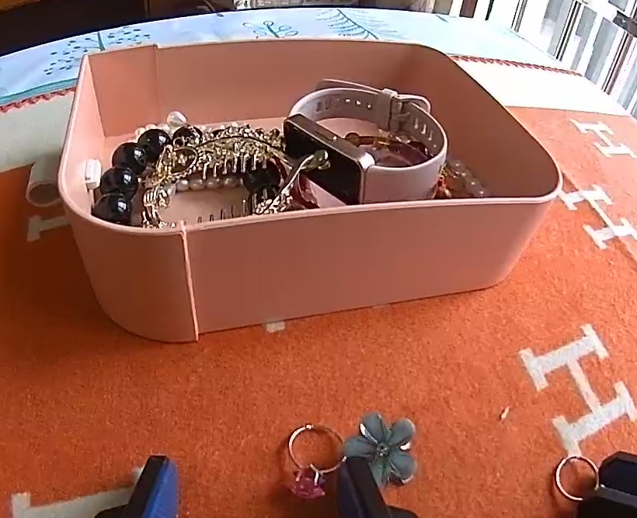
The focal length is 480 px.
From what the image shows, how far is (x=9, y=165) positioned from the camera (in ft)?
0.670

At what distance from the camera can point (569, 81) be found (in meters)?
0.385

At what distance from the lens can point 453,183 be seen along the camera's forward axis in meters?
0.215

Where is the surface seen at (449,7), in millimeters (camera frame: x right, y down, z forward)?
(210, -396, 653)

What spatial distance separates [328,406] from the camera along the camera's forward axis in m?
0.139

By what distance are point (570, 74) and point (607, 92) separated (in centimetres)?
34.1

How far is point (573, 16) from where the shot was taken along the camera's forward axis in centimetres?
65.0

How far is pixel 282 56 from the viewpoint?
0.722ft

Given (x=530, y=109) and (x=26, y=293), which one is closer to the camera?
(x=26, y=293)

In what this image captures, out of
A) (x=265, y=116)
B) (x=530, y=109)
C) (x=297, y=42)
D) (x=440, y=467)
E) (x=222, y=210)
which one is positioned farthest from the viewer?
(x=530, y=109)

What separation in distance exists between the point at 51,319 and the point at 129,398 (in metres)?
0.045

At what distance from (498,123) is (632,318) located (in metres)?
0.107

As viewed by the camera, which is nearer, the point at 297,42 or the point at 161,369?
the point at 161,369

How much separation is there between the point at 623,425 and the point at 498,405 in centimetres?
5.8

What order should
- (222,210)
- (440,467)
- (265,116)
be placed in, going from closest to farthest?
(440,467)
(222,210)
(265,116)

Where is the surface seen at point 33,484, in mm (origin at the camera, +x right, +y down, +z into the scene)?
(-81, 62, 107)

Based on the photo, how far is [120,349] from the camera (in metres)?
0.143

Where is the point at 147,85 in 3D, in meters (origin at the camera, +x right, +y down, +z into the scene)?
(-0.078, -0.086, 0.208)

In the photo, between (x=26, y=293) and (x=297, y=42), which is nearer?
(x=26, y=293)

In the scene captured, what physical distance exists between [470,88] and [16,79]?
0.295 meters

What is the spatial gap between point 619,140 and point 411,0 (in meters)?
0.474

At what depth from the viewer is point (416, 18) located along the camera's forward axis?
0.432 meters

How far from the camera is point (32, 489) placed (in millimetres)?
106
